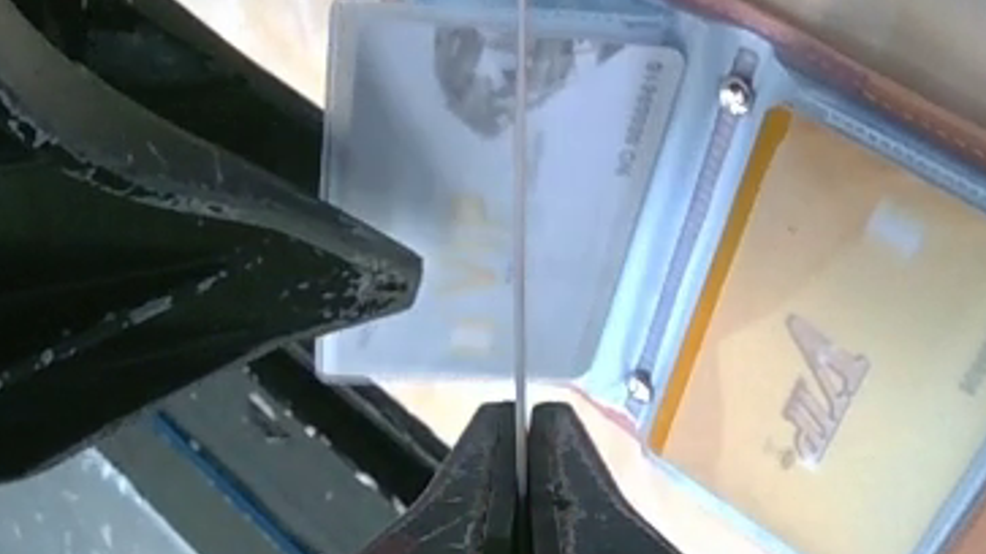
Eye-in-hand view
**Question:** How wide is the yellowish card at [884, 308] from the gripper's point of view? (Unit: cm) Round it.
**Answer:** approx. 5 centimeters

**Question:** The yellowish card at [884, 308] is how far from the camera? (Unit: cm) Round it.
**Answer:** approx. 19 centimeters

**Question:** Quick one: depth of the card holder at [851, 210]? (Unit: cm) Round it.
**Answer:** approx. 19 centimeters

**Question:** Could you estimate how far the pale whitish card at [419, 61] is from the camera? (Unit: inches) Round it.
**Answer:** approx. 7 inches

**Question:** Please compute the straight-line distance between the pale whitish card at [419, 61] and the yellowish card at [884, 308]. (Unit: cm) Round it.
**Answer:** approx. 9 centimeters

